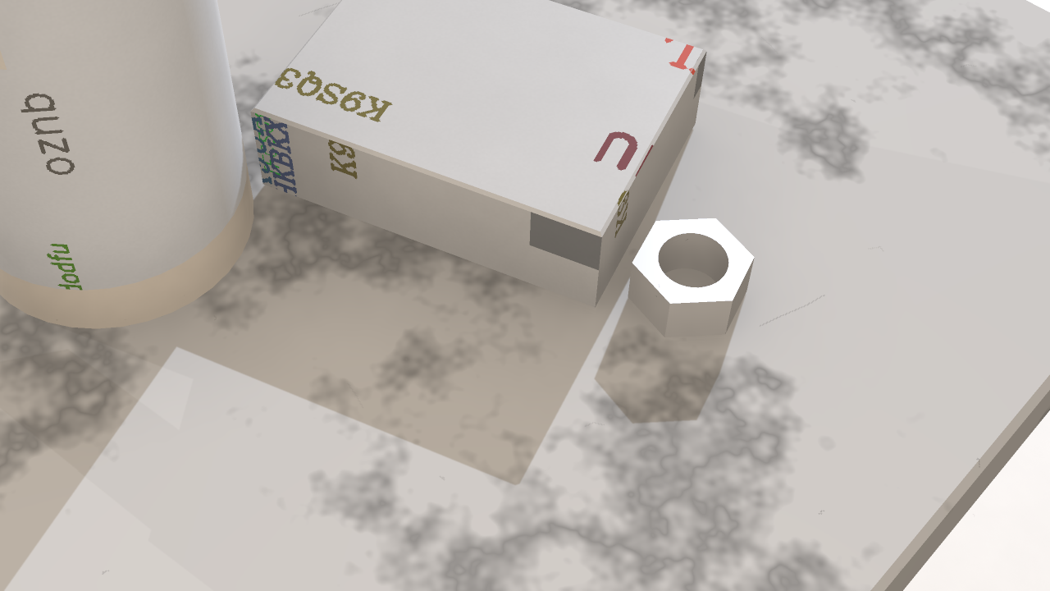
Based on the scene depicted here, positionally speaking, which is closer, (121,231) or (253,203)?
(121,231)

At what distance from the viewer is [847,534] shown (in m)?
0.325

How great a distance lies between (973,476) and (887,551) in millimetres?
30

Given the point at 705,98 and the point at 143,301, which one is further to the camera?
the point at 705,98

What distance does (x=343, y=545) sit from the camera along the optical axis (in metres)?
0.321

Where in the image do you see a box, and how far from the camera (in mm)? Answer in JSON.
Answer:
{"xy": [485, 130], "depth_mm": 360}

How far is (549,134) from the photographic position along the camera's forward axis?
0.360 meters

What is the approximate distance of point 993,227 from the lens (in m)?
0.381

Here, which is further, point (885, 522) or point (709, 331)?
point (709, 331)

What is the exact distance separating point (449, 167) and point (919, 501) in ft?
0.435

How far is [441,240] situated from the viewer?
368 mm

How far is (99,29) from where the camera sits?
0.946ft

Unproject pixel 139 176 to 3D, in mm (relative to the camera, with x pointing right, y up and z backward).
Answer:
(-84, 26, -321)

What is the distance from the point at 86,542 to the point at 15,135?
8.8cm

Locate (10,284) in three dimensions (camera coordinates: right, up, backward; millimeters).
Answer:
(-122, 3, -350)

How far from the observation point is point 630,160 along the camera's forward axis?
1.164 feet

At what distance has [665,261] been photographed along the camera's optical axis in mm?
365

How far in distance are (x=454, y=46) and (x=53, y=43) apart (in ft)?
0.388
